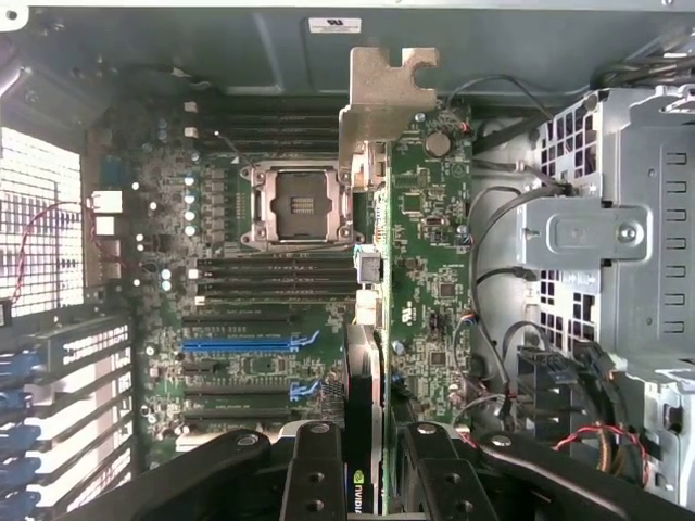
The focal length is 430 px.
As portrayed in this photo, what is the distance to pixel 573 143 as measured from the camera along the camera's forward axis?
0.317 metres

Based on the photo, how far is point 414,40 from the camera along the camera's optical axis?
26.2 cm

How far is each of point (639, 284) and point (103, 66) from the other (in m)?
0.393

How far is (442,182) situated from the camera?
36.1 cm

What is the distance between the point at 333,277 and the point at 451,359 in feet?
0.403

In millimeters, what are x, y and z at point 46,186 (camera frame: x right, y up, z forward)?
(-199, 53, 279)

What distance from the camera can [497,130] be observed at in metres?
0.373

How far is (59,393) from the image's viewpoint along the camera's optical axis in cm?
26.1

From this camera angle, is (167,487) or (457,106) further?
(457,106)

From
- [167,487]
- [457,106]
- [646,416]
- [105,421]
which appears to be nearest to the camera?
[167,487]

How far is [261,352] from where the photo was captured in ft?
1.186

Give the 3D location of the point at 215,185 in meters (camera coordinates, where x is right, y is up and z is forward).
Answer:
(-0.108, 0.066, 0.352)

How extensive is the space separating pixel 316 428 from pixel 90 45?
28.2 centimetres

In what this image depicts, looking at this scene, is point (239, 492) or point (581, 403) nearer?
point (239, 492)

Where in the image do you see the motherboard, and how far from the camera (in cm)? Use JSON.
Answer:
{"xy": [251, 327], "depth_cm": 35.9}

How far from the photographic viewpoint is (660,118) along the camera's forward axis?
0.862ft

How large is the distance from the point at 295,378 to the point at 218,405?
0.070m

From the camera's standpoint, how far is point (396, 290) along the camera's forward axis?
1.187 ft

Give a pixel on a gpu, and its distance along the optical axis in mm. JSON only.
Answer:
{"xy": [366, 413], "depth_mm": 128}
